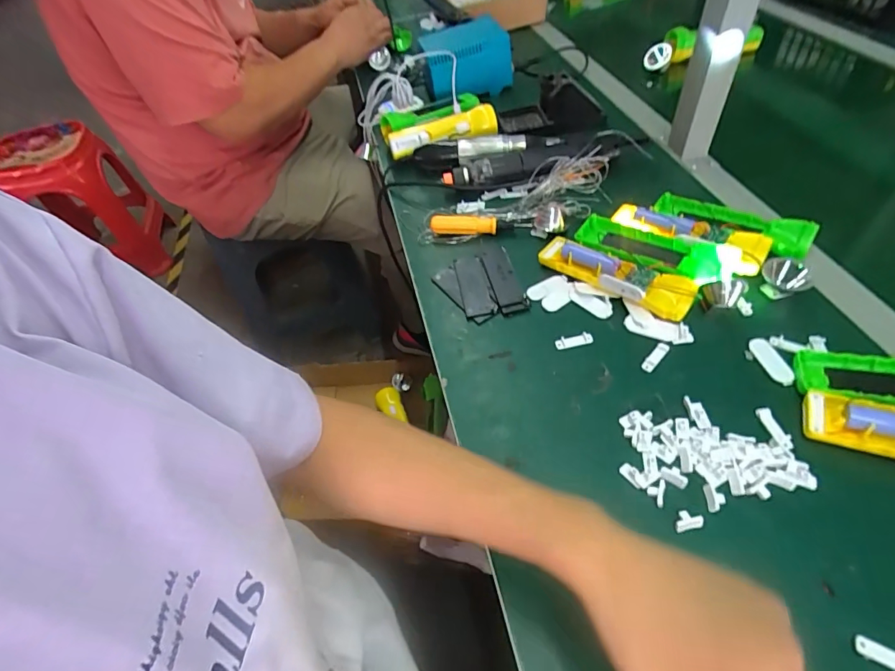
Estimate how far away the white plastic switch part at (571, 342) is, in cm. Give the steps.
Endpoints: (554, 345), (593, 337)
True size: about 3.9 cm
Size in pixels = sqrt((593 - 554)^2 + (345 - 337)^2) = 40 px
Focal length: about 460 px
Distance from the camera = focal length * true size / size in pixels = 460 * 3.9 / 40 = 44.9 cm
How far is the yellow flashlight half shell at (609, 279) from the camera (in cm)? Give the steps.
Endpoints: (538, 253), (693, 303)
True size: about 17.4 cm
Size in pixels = sqrt((693 - 538)^2 + (303 - 253)^2) = 163 px
Distance from the camera = focal length * true size / size in pixels = 460 * 17.4 / 163 = 49.1 cm
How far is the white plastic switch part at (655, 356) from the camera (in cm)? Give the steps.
Endpoints: (666, 344), (644, 371)
True size: about 3.4 cm
Size in pixels = sqrt((666 - 644)^2 + (371 - 344)^2) = 35 px
Distance from the camera = focal length * true size / size in pixels = 460 * 3.4 / 35 = 44.7 cm
